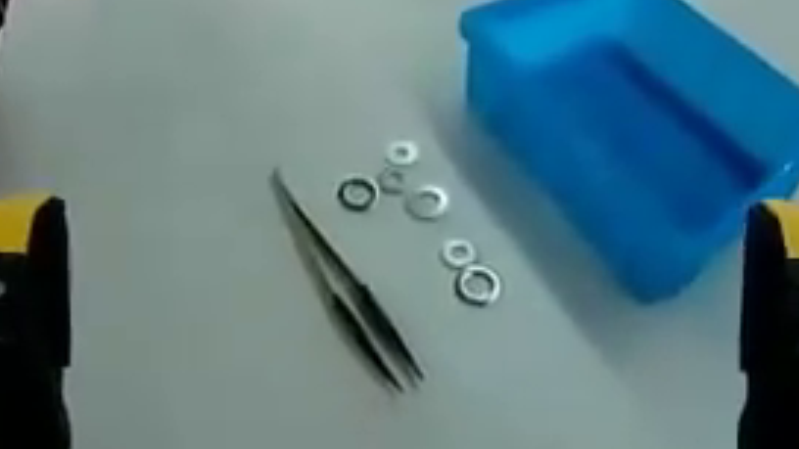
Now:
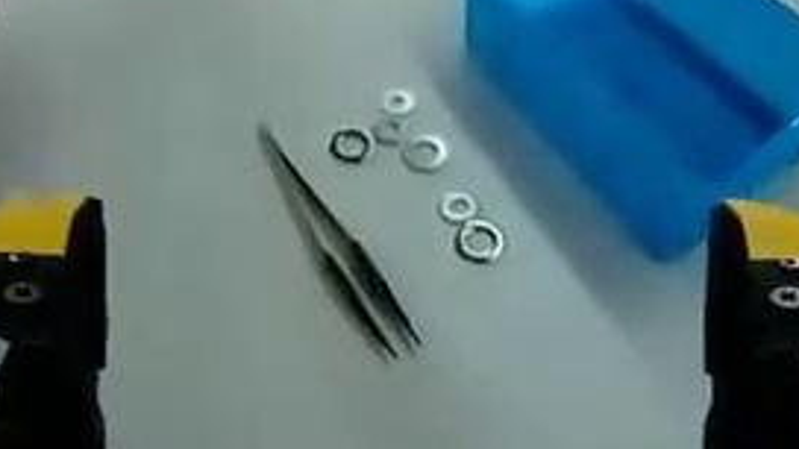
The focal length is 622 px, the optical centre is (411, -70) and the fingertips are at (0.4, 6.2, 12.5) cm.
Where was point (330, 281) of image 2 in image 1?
[338, 321]
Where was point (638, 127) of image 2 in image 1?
[630, 180]
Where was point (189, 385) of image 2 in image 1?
[204, 417]
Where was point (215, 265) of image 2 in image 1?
[229, 305]
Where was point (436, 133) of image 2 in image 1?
[438, 183]
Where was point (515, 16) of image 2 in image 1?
[515, 72]
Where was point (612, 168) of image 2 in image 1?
[604, 218]
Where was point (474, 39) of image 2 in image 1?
[475, 94]
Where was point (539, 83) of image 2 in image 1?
[536, 137]
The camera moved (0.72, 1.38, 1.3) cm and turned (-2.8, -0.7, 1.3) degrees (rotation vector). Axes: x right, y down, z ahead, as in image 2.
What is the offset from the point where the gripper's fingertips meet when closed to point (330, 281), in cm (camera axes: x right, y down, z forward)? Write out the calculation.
Match in image 1: (338, 321)
Lens distortion: large, but it has little effect on this depth
With the camera's turn undone = (338, 321) rotated by (2.8, 0.7, -1.3) degrees = (356, 281)
Shift in x = 356 - 330 = 26 px
Pixels from centre = 356 - 411 = -55 px
Depth = (focal length * move right - pixels from centre * move ahead) / shift = (622 * 0.72 - (-55) * 1.3) / 26 = (447.84 - (-71.5)) / 26 = 519.34 / 26 = 20.0 cm
Right of the camera: about -3.0 cm
Down from the camera: about 12.9 cm
From the fingertips = (right, down, depth) - fingertips = (-3.0, 12.9, 20.0) - (0.4, 6.2, 12.5) = (-3.4, 6.7, 7.5) cm
Between the fingers? no
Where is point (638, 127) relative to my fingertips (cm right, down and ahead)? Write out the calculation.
Match in image 1: (630, 180)
Lens distortion: too large to triangulate
Depth: about 19.8 cm
Right of the camera: about 7.9 cm
Down from the camera: about 6.9 cm
From the fingertips = (right, down, depth) - fingertips = (7.9, 6.9, 19.8) - (0.4, 6.2, 12.5) = (7.5, 0.7, 7.3) cm
Between the fingers? no
